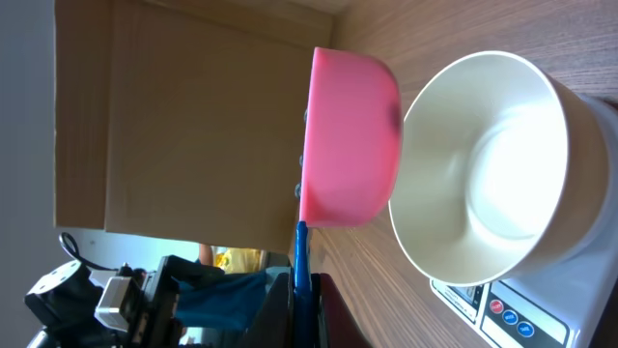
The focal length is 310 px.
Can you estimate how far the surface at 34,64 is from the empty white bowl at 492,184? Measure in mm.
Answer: 2587 mm
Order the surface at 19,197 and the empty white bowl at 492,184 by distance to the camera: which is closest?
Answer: The empty white bowl at 492,184
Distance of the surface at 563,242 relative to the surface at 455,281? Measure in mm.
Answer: 67 mm
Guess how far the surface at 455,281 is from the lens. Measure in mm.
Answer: 211 mm
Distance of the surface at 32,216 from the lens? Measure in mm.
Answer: 2099 mm
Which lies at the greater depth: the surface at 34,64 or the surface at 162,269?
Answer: The surface at 34,64
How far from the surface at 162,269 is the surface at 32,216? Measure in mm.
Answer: 2371 mm
